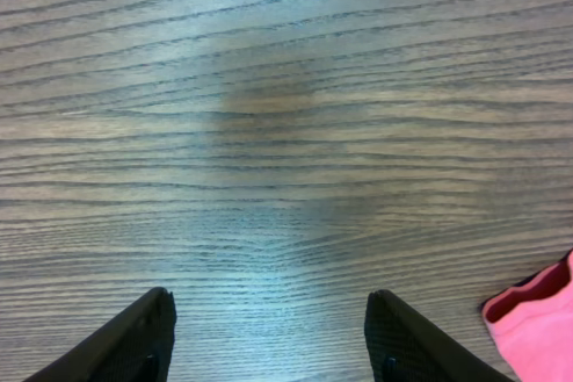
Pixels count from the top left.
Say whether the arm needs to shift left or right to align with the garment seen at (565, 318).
Right.

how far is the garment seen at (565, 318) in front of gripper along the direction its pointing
The garment seen at (565, 318): 3 in.

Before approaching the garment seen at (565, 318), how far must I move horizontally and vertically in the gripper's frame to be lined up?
It's 6 in right and 3 in down in the gripper's frame.

